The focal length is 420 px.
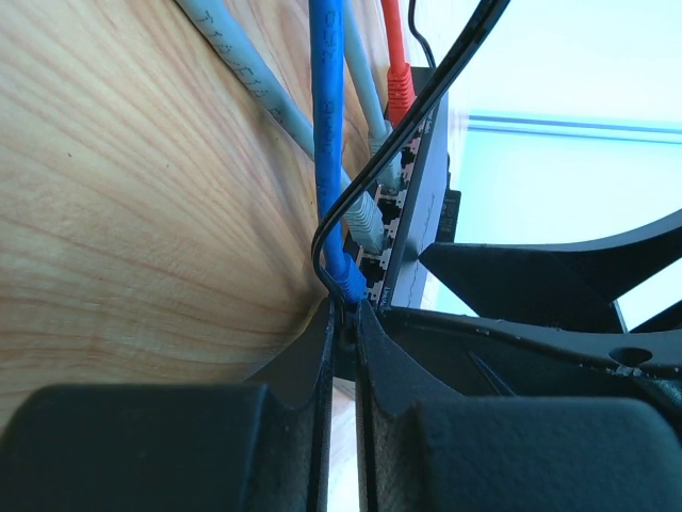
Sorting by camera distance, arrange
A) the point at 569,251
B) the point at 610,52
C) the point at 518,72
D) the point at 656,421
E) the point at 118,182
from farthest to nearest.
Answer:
the point at 518,72 → the point at 610,52 → the point at 569,251 → the point at 118,182 → the point at 656,421

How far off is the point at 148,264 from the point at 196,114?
0.096 ft

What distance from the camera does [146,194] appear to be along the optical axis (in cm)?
6.9

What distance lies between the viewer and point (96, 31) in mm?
56

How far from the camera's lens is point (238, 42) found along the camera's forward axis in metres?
0.08

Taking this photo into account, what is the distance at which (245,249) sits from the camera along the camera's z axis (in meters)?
0.10

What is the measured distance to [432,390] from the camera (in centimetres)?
7.6

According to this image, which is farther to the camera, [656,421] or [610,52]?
[610,52]

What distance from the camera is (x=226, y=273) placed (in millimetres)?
96

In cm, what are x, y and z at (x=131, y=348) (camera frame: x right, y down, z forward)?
(-3.8, 1.5, 7.2)

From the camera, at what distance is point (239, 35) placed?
78 mm

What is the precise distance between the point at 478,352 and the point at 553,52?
0.59 m

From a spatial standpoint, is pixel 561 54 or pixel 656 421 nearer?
pixel 656 421

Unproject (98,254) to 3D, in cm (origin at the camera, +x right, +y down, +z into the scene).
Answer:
(-3.8, -0.1, 6.2)

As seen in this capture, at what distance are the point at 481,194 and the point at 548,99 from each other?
0.19 m

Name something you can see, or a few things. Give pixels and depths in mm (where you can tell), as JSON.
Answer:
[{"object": "thin black cable", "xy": [426, 96]}, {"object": "blue plug", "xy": [346, 280], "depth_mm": 134}, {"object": "switch", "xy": [421, 213]}]

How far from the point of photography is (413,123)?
0.09 meters
